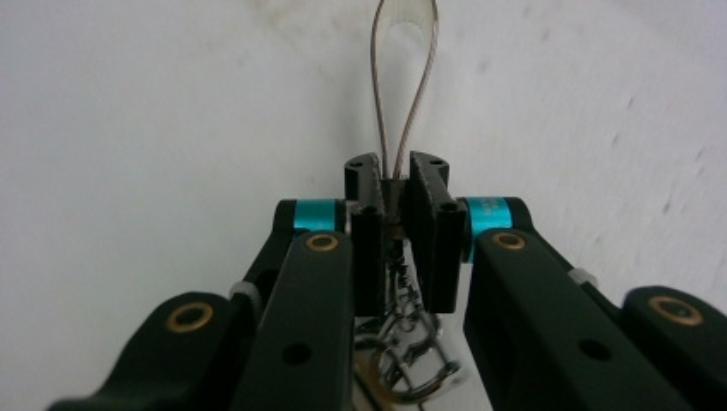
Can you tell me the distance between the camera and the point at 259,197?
122 millimetres

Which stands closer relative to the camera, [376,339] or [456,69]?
[376,339]

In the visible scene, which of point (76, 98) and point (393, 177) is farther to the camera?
point (76, 98)

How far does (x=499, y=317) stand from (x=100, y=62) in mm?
167

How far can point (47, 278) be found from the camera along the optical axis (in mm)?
112

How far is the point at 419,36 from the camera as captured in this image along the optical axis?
5.84 inches

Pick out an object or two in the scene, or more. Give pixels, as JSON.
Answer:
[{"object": "key-ring strap", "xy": [403, 77]}, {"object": "metal chain", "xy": [403, 341]}]

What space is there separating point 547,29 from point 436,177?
0.098m

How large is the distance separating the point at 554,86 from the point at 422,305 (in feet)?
0.321

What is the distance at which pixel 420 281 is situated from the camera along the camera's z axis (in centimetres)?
9.7

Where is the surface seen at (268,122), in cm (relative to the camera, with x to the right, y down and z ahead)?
(-3.4, -2.9, 13.3)

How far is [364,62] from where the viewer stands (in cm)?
14.3

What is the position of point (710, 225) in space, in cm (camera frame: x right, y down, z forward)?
(10.8, 0.6, 11.6)

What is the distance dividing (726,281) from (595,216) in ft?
0.127

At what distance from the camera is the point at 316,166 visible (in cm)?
12.6

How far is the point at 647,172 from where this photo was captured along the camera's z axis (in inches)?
4.85

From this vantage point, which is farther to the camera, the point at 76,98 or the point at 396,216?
the point at 76,98

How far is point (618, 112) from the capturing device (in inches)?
5.23
